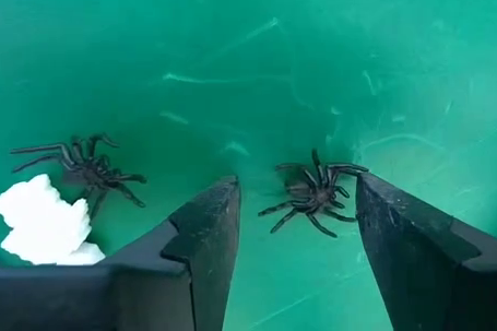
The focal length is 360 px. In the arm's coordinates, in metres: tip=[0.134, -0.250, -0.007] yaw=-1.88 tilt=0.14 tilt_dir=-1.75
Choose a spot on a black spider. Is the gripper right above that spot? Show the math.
Black spider: pixel (315, 197)
Where the gripper would land: (306, 188)
Error right in the image ≈ 0.003 m
Error up in the image ≈ -0.003 m
Image right, in the arm's axes = (cos(yaw), sin(yaw)) = (cos(-1.88), sin(-1.88)) = (-0.304, -0.953)
Image up, in the arm's axes = (-sin(yaw), cos(yaw)) = (0.953, -0.304)
Move = error right × image right + error up × image up = 0.003 × (-0.304, -0.953) + (-0.003) × (0.953, -0.304) = (-0.004, -0.002) m
Goal = tip + move = (0.134, -0.250) + (-0.004, -0.002) = (0.130, -0.252) m
Length of the move = √((-0.004)² + (-0.002)²) = 0.004 m
Lined up (within 0.02 m)? 0.004 < 0.02, so yes
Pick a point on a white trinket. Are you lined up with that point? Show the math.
White trinket: pixel (40, 227)
Where the gripper would land: (306, 188)
Error right in the image ≈ -0.073 m
Error up in the image ≈ -0.001 m
Image right, in the arm's axes = (cos(yaw), sin(yaw)) = (cos(-1.88), sin(-1.88)) = (-0.304, -0.953)
Image up, in the arm's axes = (-sin(yaw), cos(yaw)) = (0.953, -0.304)
Move = error right × image right + error up × image up = -0.073 × (-0.304, -0.953) + (-0.001) × (0.953, -0.304) = (0.021, 0.070) m
Goal = tip + move = (0.134, -0.250) + (0.021, 0.070) = (0.155, -0.180) m
Length of the move = √(0.021² + 0.070²) = 0.073 m
Lined up (within 0.02 m)? 0.073 ≥ 0.02, so no
